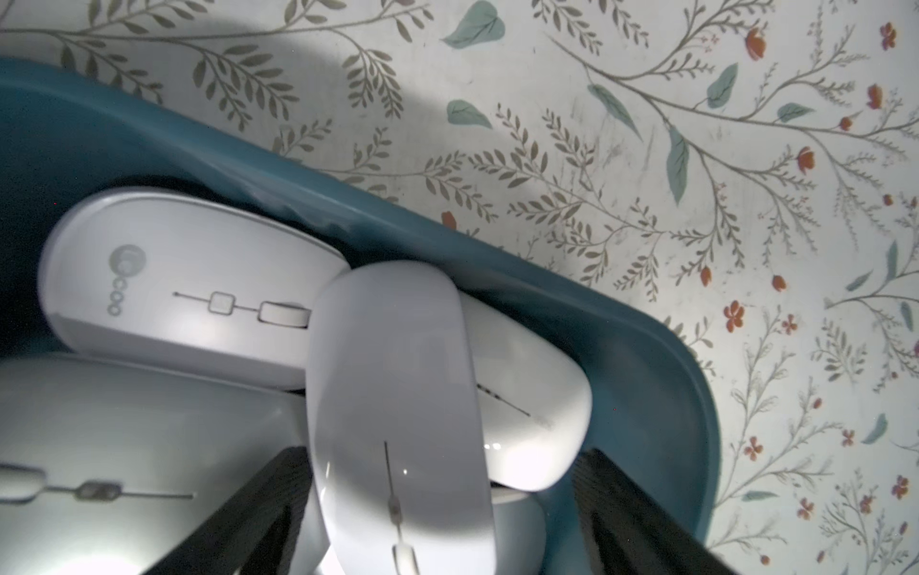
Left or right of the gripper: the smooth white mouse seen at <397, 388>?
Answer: left
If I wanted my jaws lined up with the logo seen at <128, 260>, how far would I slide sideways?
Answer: 9.7 centimetres to the left
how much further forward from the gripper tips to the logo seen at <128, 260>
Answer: 2.7 centimetres
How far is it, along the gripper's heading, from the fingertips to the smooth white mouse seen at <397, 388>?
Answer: 0.9 centimetres
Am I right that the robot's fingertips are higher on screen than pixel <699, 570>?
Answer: yes
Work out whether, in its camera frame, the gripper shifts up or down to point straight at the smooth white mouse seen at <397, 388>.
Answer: up
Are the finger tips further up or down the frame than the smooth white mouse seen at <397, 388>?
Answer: down
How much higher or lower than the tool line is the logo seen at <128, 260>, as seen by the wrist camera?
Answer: 4.9 centimetres up
